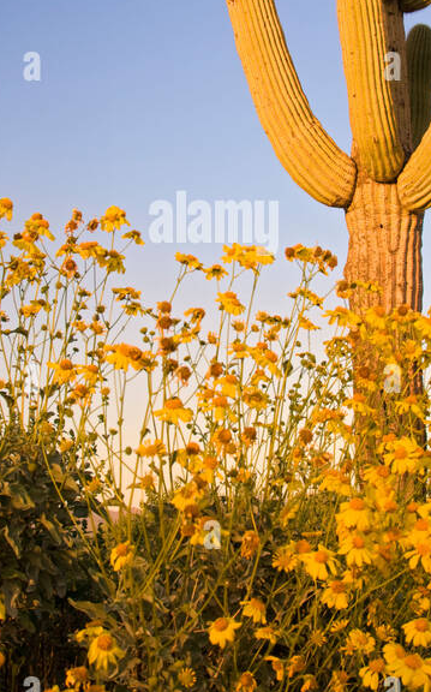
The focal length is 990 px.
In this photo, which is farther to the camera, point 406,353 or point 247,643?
point 406,353

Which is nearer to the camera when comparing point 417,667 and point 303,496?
point 417,667

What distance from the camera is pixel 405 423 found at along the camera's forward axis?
14.4ft

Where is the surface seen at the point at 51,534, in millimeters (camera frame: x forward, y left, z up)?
(3540, 581, -659)

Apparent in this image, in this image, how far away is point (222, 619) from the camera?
2566 mm

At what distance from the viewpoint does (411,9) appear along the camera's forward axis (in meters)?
8.78

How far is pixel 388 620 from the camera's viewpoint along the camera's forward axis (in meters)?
3.17

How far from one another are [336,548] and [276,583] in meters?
0.25

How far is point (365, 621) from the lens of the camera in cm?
320

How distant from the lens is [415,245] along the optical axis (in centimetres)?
792

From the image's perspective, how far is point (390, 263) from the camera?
779 cm

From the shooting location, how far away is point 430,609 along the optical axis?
330cm

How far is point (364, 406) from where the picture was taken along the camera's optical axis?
340 centimetres

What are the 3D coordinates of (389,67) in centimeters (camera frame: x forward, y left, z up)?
(808, -145, 232)

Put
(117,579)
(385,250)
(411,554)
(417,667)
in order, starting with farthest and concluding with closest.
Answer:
(385,250)
(117,579)
(411,554)
(417,667)

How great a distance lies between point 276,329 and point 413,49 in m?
6.00

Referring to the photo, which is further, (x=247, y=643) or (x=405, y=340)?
(x=405, y=340)

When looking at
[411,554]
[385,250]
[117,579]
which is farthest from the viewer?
[385,250]

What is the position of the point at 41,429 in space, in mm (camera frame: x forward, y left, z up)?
(3682, 644, -305)

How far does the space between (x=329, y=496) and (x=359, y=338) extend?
0.67 metres

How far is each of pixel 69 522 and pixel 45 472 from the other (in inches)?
8.1

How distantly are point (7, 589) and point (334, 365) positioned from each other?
1478 mm

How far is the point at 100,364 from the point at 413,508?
118 cm
